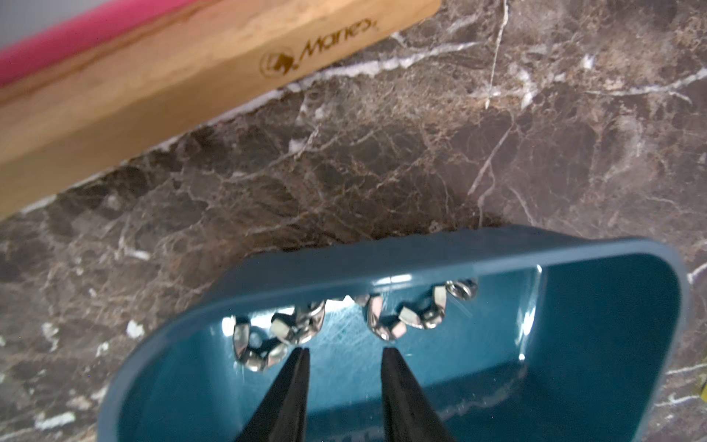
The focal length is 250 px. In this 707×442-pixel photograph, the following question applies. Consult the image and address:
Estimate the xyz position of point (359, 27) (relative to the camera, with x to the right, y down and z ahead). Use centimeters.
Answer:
(0.4, -5.2, 7.1)

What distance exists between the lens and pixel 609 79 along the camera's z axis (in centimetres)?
15.1

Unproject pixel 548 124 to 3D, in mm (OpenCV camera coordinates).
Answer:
(124, -55, 151)

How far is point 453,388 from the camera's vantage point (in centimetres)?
18.7

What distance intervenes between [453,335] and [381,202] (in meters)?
0.107

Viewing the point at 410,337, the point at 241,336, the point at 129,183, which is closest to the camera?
the point at 129,183

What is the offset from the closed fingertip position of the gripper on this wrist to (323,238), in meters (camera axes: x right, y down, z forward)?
(-0.012, -0.041, 0.044)

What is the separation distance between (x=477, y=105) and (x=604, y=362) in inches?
6.10

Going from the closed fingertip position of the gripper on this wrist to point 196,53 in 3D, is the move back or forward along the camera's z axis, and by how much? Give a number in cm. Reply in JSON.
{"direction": "back", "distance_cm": 3.6}

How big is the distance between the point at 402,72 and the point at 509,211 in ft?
0.353

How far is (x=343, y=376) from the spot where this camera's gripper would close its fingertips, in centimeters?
8.2

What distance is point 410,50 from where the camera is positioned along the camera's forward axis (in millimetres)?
124

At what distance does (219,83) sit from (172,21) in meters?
0.017

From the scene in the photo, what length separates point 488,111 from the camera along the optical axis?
14.1 cm

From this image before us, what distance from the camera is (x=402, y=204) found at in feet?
0.472

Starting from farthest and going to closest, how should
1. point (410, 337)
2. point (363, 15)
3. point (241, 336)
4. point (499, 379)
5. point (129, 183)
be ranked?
point (499, 379)
point (410, 337)
point (241, 336)
point (129, 183)
point (363, 15)

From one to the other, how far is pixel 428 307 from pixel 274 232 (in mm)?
107

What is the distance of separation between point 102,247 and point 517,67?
0.233 metres

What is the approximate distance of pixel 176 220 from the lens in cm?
12.2

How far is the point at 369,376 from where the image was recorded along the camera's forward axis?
0.168 m

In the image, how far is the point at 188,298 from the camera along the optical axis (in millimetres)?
133

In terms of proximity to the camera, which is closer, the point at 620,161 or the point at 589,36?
the point at 589,36

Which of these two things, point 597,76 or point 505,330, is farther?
point 505,330

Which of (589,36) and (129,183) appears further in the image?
(589,36)

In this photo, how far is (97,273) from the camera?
121 mm

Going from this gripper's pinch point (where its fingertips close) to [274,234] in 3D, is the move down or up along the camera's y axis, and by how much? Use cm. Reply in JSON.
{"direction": "up", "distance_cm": 4.3}

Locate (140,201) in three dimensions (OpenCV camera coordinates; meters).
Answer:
(-0.097, -0.009, 0.117)
